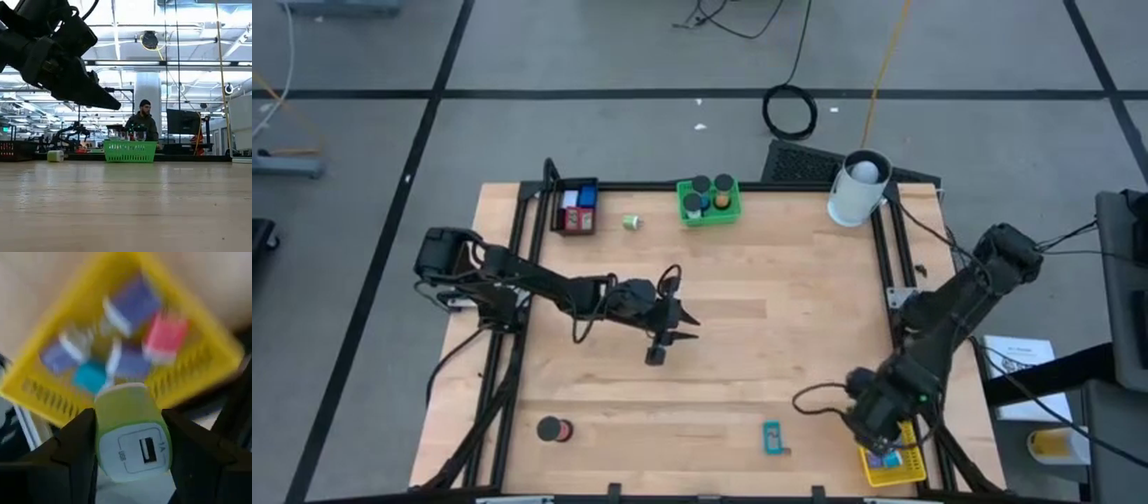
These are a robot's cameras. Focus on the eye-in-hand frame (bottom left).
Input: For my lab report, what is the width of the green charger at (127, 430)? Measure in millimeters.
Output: 26 millimeters.
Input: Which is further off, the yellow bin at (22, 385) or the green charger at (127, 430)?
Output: The yellow bin.
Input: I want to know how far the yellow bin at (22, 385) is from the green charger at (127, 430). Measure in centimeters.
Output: 13.6 centimeters.
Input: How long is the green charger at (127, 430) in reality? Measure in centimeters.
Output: 4.1 centimeters.
